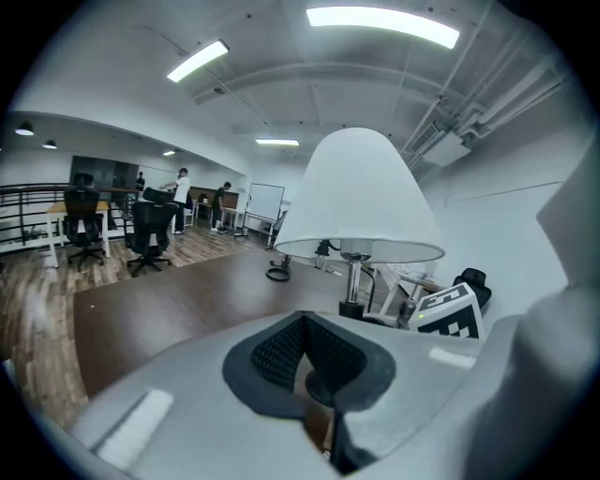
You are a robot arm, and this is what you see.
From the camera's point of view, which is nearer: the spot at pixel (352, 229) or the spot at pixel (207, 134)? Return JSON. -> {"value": "spot at pixel (352, 229)"}
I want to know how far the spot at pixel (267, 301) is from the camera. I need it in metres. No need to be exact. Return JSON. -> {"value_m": 0.5}
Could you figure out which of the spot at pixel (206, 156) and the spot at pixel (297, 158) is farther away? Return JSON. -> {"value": "spot at pixel (297, 158)"}
